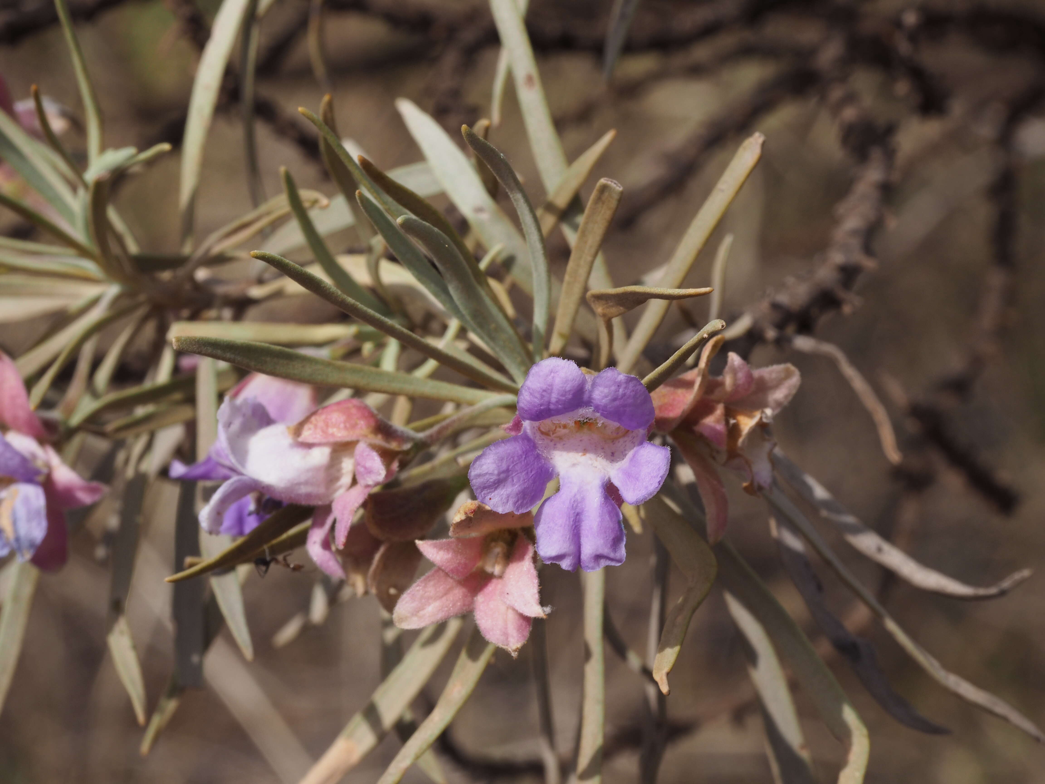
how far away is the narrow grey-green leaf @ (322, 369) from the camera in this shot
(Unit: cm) 10.9
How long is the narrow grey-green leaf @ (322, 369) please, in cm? 3.5
